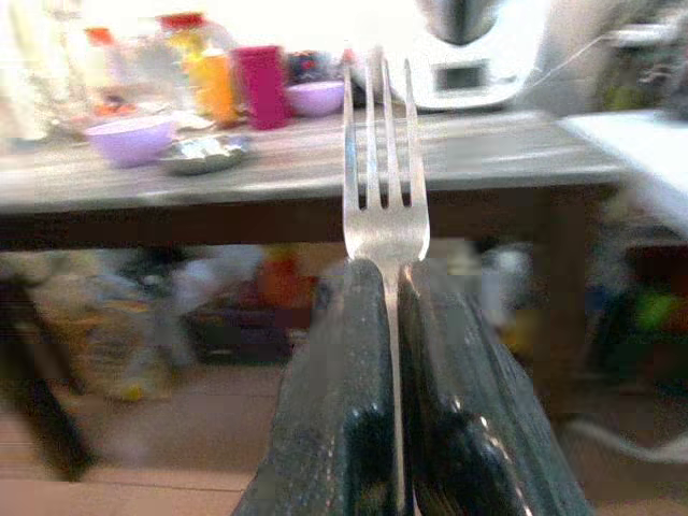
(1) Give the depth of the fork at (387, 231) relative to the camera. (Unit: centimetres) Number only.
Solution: 12.0
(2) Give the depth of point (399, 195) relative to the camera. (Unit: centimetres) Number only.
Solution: 12.6
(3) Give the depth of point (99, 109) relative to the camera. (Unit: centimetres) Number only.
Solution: 107.9
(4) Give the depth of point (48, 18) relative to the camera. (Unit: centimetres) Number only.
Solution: 116.0
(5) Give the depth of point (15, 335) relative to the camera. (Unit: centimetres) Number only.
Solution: 87.1
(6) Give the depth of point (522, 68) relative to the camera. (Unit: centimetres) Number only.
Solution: 81.6
